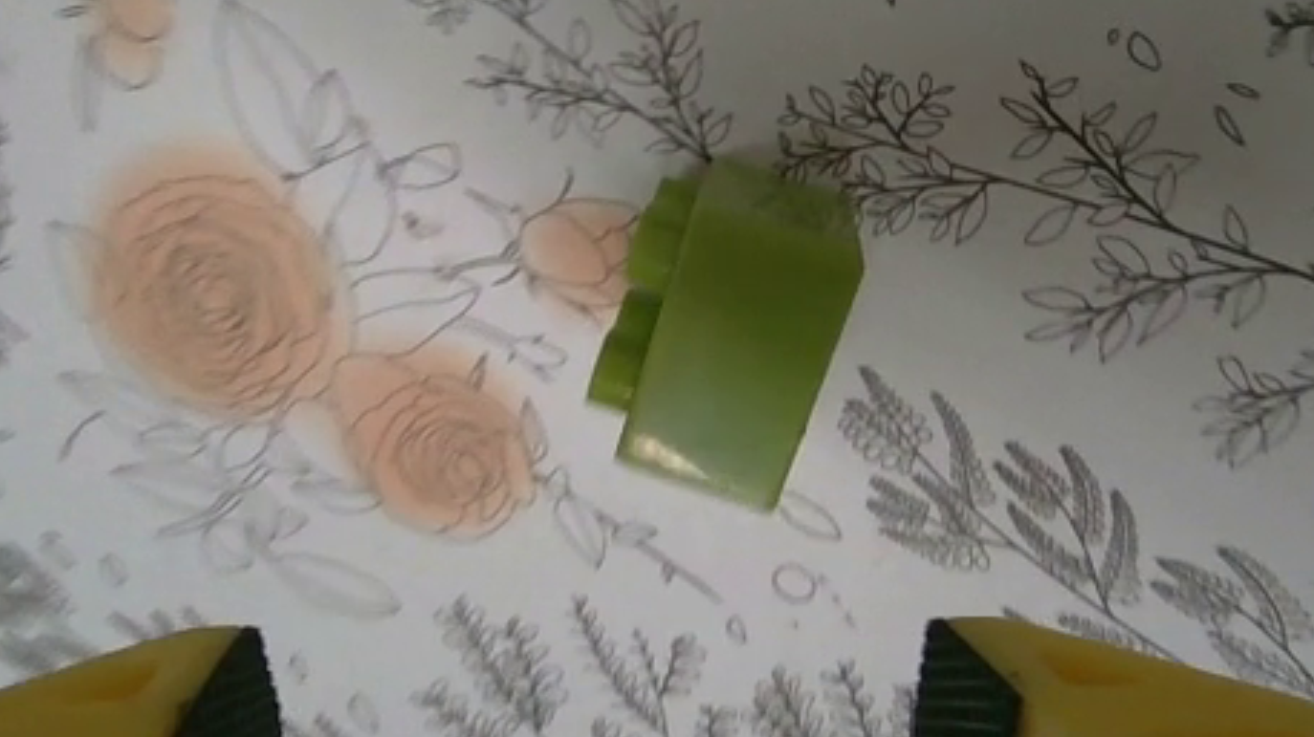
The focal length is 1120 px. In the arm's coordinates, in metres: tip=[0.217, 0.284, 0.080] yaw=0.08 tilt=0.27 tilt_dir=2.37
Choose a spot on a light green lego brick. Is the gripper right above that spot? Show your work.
Light green lego brick: at (744, 262)
Where the gripper would land: (651, 487)
Offset right in the picture ≈ 0.010 m
Offset up in the picture ≈ 0.026 m
Picture right, in the arm's axes = (cos(yaw), sin(yaw)) = (cos(0.08), sin(0.08)) = (0.997, 0.080)
Picture up, in the arm's axes = (-sin(yaw), cos(yaw)) = (-0.080, 0.997)
Move = offset right × picture right + offset up × picture up = 0.010 × (0.997, 0.080) + 0.026 × (-0.080, 0.997) = (0.008, 0.027) m
New position = tip + move = (0.217, 0.284) + (0.008, 0.027) = (0.225, 0.311) m
Distance to move = √(0.008² + 0.027²) = 0.028 m
Lined up (within 0.02 m)? 0.028 ≥ 0.02, so no
